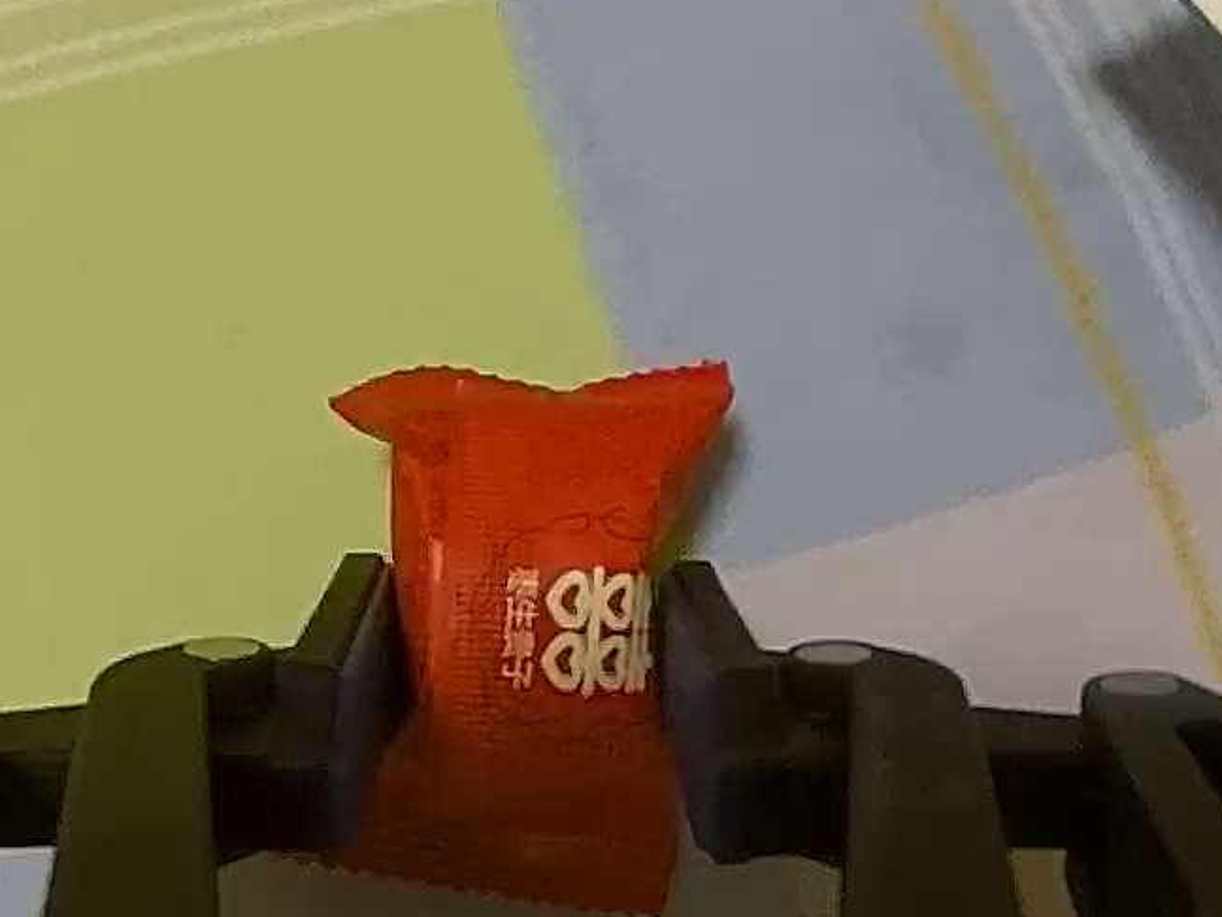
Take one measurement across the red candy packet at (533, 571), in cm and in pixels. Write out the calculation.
Physical size ≈ 5.8 cm
Endpoints: (531, 386), (538, 899)
Size in pixels = √((538 − 531)² + (899 − 386)²) = 513 px
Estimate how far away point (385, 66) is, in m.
0.221
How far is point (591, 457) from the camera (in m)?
0.153
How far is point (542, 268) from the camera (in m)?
0.206
